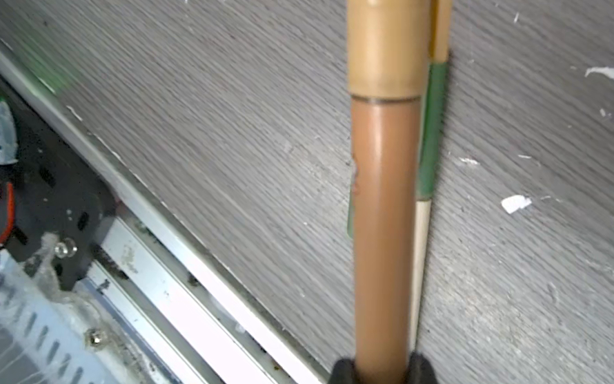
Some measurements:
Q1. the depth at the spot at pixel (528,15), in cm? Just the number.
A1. 16.9

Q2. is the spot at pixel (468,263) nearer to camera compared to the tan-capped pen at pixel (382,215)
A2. No

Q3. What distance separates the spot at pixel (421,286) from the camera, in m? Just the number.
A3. 0.207

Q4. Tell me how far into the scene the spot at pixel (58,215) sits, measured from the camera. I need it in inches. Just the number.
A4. 11.6

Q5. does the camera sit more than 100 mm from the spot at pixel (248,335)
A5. Yes

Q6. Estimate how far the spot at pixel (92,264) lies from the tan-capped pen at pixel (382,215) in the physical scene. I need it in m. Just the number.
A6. 0.259

